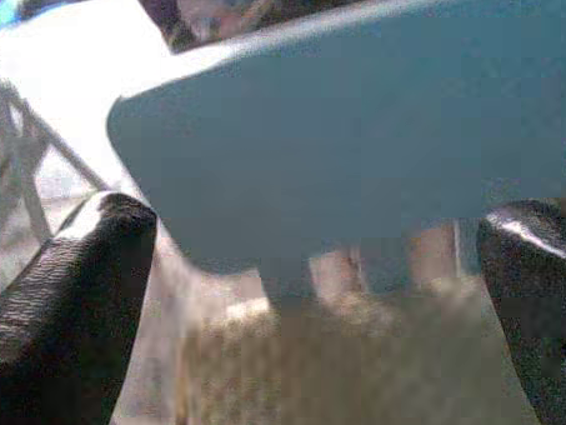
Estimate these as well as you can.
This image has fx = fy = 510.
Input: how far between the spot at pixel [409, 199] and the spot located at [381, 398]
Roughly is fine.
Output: The distance is about 16 cm.
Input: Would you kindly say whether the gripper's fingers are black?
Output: Yes, the gripper's fingers are black.
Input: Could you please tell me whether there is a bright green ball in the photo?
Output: No, there is no bright green ball in view.
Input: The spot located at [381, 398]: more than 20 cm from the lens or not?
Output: yes
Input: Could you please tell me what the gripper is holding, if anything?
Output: The gripper doesn't appear to be holding anything.
